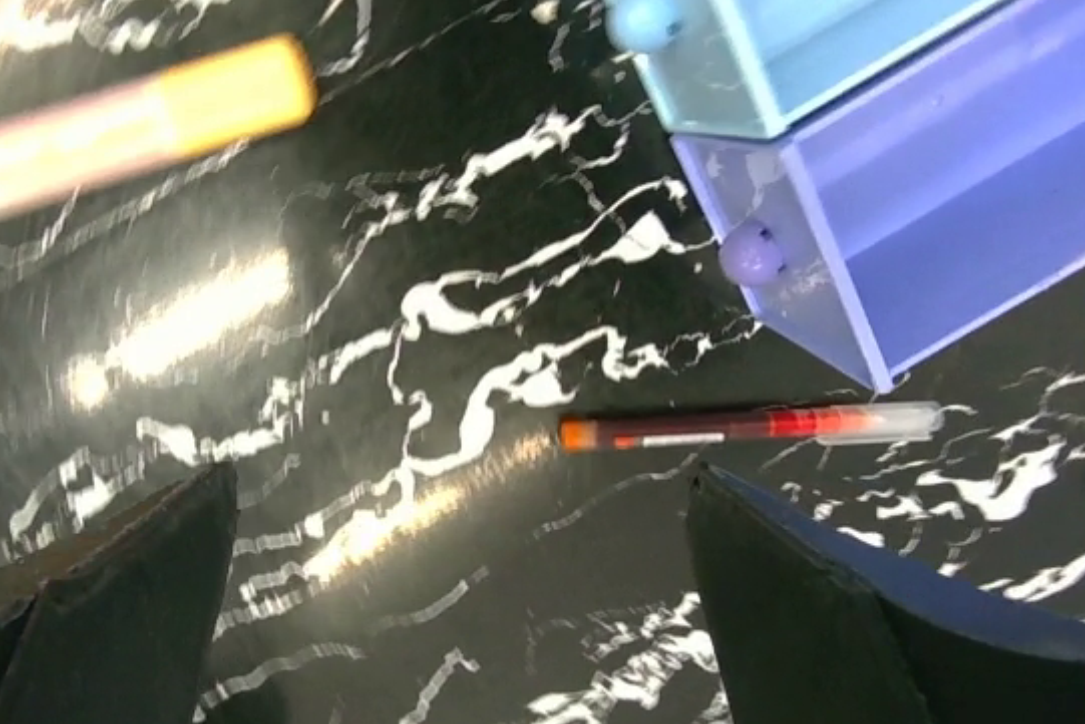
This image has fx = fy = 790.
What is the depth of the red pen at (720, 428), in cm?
30.1
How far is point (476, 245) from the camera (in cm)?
26.5
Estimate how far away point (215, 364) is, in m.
0.270
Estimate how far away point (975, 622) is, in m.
0.074
